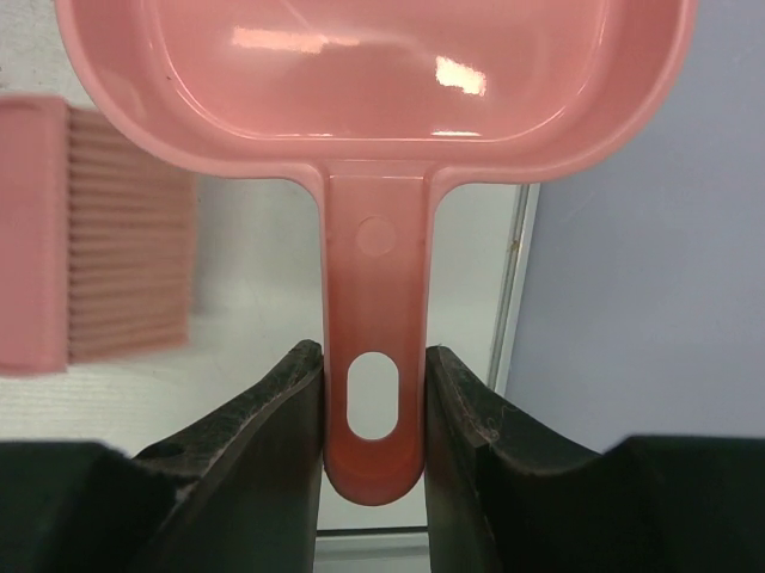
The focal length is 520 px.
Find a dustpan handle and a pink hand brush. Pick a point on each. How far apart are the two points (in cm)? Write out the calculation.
Dustpan handle: at (374, 208), depth ≈ 11.1 cm
Pink hand brush: at (37, 244), depth ≈ 21.2 cm
Gap across the image ≈ 14.1 cm
Depth gap = 21.2 - 11.1 = 10.1 cm
Total distance = √(gap across the image² + depth gap²) = √(14.1² + 10.1²) = 17.3 cm
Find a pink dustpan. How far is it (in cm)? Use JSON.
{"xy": [385, 102], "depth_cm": 11.2}
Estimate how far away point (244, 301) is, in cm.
33.7
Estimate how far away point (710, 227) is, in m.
0.31
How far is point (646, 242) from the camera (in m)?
0.35
